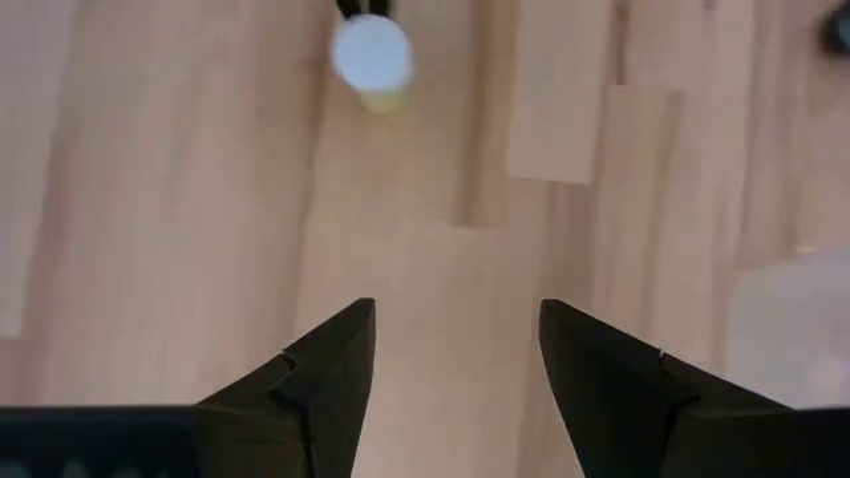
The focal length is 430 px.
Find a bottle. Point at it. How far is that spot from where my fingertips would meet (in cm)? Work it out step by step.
Where the fingertips would meet: at (465, 315), depth ≈ 10.9 cm
Bottle: at (369, 59), depth ≈ 15.0 cm
Ahead = object depth - fingertip depth = 15.0 - 10.9 = 4.1 cm
Right of the fingertips ≈ -2.9 cm
Down from the fingertips ≈ -8.2 cm
Straight-line distance = √(ahead² + right² + down²) = √(4.1² + (-2.9)² + (-8.2)²) = 9.6 cm
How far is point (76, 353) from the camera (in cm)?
20.8
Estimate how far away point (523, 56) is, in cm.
20.9
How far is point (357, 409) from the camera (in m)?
0.088
